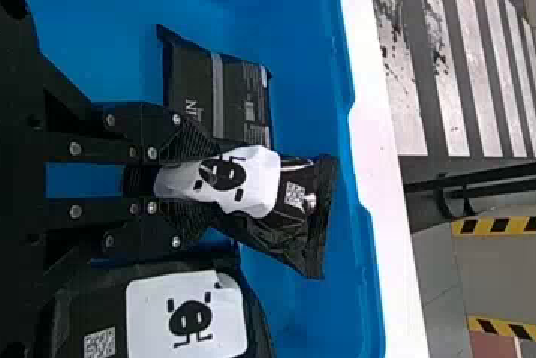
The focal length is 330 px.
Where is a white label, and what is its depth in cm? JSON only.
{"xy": [183, 306], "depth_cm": 18.9}
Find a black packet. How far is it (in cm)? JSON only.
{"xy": [214, 84], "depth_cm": 24.1}
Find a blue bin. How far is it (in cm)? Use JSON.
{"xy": [280, 33], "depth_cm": 27.7}
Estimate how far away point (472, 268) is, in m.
2.070
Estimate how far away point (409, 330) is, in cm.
39.2
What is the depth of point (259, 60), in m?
0.285
